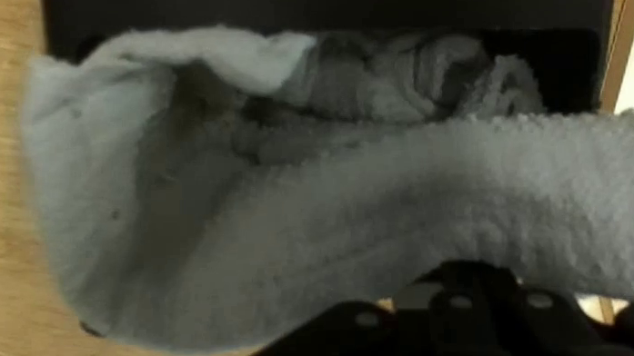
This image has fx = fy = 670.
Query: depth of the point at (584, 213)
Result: Somewhere near 14.3 cm.
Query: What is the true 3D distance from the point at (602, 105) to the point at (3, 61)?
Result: I'd say 26.9 cm.
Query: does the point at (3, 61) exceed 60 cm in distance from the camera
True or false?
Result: false
